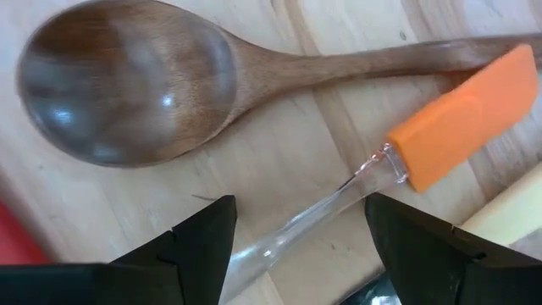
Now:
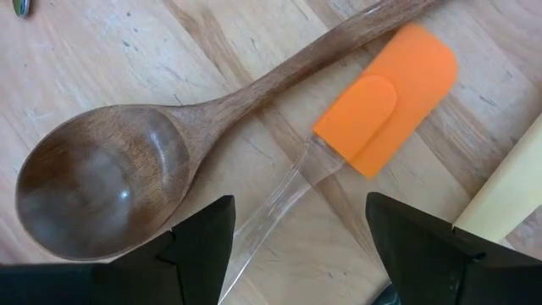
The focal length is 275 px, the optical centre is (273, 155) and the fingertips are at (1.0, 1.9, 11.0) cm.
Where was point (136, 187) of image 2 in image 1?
[160, 105]
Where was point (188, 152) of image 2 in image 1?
[236, 93]
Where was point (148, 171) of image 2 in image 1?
[180, 94]
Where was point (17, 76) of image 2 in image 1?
out of view
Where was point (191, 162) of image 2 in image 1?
[234, 105]
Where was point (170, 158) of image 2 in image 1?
[211, 92]
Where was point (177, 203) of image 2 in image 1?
[202, 141]
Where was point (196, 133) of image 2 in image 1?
[254, 78]
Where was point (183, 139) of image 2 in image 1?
[236, 78]
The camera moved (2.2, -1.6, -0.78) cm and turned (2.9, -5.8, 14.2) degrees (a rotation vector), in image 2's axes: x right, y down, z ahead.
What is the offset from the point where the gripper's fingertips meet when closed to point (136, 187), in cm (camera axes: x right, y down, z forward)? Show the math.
Same point in image 1: (160, 105)
Lens distortion: small
Corrected for the turn = (160, 105) rotated by (-2.9, 5.8, -14.2) degrees = (185, 145)
Shift in x = 185 - 136 = 49 px
Pixels from centre = 185 - 273 = -88 px
Depth = (focal length · move right - pixels from centre · move ahead) / shift = (275 · 2.2 - (-88) · (-0.78)) / 49 = (605 - 68.64) / 49 = 536.36 / 49 = 10.9 cm
Right of the camera = (x - centre x) · depth / focal length = (136 - 273) · 10.9 / 275 = -5.4 cm
Down from the camera = (y - centre y) · depth / focal length = (187 - 155) · 10.9 / 275 = 1.3 cm
From the fingertips = (right, down, depth) - fingertips = (-5.4, 1.3, 10.9) - (1.0, 1.9, 11.0) = (-6.4, -0.6, -0.1) cm
Between the fingers? no
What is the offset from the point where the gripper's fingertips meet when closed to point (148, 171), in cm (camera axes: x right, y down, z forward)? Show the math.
Same point in image 1: (180, 94)
Lens distortion: small
Corrected for the turn = (180, 94) rotated by (-2.9, 5.8, -14.2) degrees = (201, 130)
Shift in x = 201 - 148 = 53 px
Pixels from centre = 201 - 273 = -72 px
Depth = (focal length · move right - pixels from centre · move ahead) / shift = (275 · 2.2 - (-72) · (-0.78)) / 53 = (605 - 56.16) / 53 = 548.84 / 53 = 10.4 cm
Right of the camera = (x - centre x) · depth / focal length = (148 - 273) · 10.4 / 275 = -4.7 cm
Down from the camera = (y - centre y) · depth / focal length = (171 - 155) · 10.4 / 275 = 0.6 cm
From the fingertips = (right, down, depth) - fingertips = (-4.7, 0.6, 10.4) - (1.0, 1.9, 11.0) = (-5.7, -1.3, -0.6) cm
Between the fingers? no
